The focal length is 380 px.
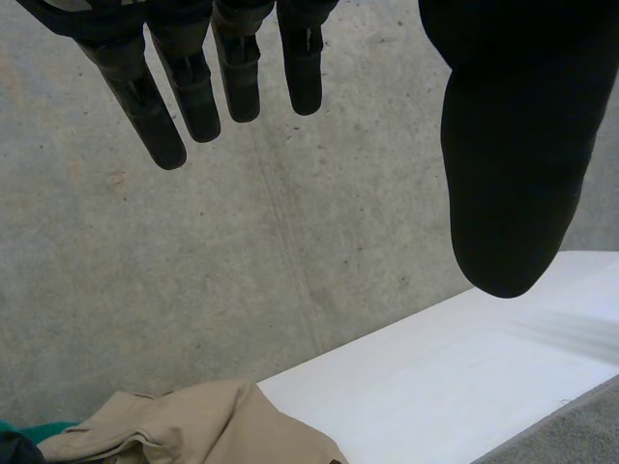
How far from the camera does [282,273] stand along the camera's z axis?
0.704 metres

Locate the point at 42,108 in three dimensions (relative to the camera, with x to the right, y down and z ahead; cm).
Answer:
(-41.3, -19.5, 57.9)

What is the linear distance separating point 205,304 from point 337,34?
574 mm

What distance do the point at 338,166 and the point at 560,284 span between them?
1.560 ft

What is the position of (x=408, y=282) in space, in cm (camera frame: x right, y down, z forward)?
(20.5, 9.9, 79.3)

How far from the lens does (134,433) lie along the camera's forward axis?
40.0 cm

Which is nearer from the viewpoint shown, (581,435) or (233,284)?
(581,435)

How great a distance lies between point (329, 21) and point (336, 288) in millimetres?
524

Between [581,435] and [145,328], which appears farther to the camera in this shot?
[145,328]

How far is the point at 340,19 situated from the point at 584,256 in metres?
0.722

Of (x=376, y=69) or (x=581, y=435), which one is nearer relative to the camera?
(x=581, y=435)

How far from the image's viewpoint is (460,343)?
0.592 meters

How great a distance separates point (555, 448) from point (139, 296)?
583 mm

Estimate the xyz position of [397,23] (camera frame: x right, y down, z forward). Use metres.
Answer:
(0.184, -0.446, 0.793)

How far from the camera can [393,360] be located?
23.82 inches

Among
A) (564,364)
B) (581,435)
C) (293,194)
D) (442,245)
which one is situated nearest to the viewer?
(581,435)

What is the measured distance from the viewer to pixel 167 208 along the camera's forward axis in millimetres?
638

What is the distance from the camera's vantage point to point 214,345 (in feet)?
2.168

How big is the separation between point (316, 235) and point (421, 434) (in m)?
0.399

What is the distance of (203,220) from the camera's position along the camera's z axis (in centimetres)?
65.8

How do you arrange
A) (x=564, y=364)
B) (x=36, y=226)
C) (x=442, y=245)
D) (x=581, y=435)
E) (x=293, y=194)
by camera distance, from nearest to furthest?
(x=581, y=435)
(x=564, y=364)
(x=36, y=226)
(x=293, y=194)
(x=442, y=245)

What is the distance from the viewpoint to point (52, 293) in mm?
581

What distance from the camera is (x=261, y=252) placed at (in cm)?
69.1
